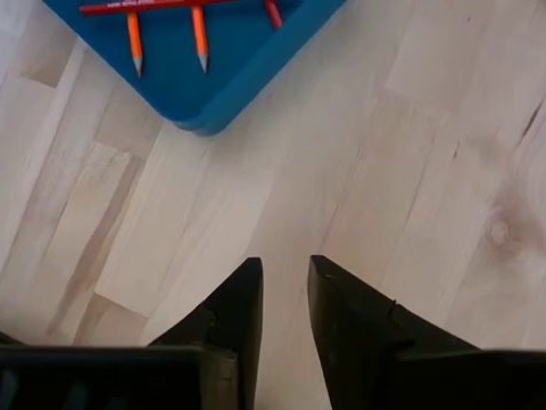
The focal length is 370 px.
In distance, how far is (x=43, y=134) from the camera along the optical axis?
27.5 cm

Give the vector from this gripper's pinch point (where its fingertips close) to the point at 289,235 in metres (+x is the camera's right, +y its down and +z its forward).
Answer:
(0.010, 0.001, 0.153)

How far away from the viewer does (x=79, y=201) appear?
0.27m

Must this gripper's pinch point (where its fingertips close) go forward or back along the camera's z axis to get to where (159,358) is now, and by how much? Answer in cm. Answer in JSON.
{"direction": "back", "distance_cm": 7.6}

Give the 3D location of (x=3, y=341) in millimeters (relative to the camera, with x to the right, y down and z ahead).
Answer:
(-203, 103, 258)

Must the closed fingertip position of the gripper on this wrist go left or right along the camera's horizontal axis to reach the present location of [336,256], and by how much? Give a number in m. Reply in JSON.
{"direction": "right", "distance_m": 0.042}

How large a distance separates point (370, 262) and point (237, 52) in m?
0.18

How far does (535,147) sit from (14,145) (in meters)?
0.38

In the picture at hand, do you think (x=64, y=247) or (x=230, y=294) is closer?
(x=230, y=294)

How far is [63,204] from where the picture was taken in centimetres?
27.1

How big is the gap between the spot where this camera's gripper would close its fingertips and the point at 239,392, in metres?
0.06

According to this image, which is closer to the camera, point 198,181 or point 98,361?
point 98,361

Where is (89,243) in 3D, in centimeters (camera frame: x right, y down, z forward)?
(-13.9, 2.9, 26.8)

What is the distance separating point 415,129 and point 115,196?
0.22 metres

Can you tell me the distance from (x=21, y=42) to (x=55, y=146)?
93 mm

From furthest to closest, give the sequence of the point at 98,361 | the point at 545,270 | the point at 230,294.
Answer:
1. the point at 545,270
2. the point at 230,294
3. the point at 98,361

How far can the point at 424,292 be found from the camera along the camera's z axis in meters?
0.26

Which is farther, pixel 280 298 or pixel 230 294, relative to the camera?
pixel 280 298

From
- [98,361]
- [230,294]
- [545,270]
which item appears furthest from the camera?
[545,270]

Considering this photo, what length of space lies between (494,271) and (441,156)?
8.4 cm

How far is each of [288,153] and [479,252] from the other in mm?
145

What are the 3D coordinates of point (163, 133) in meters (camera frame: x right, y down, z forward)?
(-0.083, -0.053, 0.271)

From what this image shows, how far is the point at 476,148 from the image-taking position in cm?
26.1

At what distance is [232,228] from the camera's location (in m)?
0.26

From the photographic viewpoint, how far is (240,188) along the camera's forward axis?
266 millimetres

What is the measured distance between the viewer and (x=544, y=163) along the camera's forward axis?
25.9 cm

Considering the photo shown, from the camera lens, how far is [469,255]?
0.26 meters
